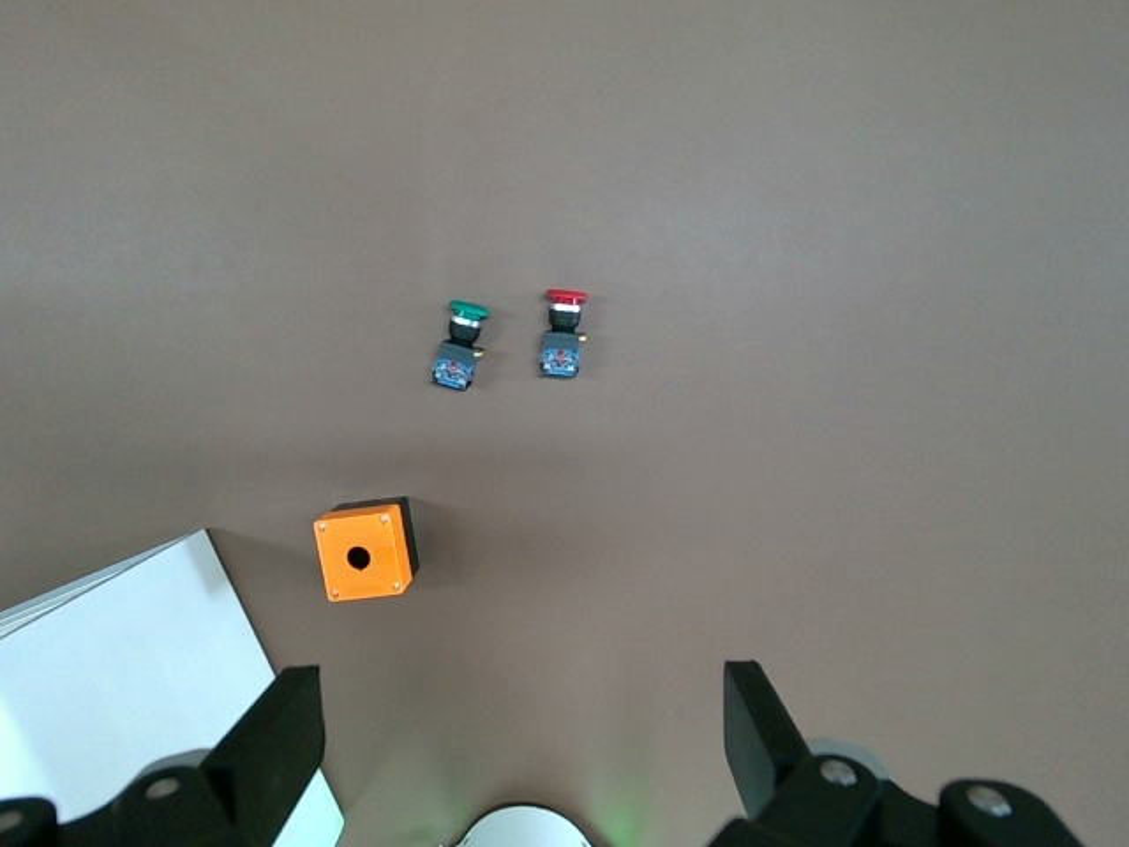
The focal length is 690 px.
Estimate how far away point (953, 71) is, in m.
0.599
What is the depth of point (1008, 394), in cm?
64.2
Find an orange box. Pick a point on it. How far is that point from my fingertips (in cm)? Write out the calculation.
Where the fingertips would meet: at (523, 674), depth ≈ 16.4 cm
Orange box: at (366, 539), depth ≈ 62.0 cm
Forward = object depth - fingertip depth = 62.0 - 16.4 = 45.6 cm
Right of the fingertips ≈ -17.3 cm
Down from the fingertips ≈ 4.3 cm
Straight-line distance = sqrt(forward^2 + right^2 + down^2) = sqrt(45.6^2 + (-17.3)^2 + 4.3^2) = 49.0 cm
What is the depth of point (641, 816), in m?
0.724
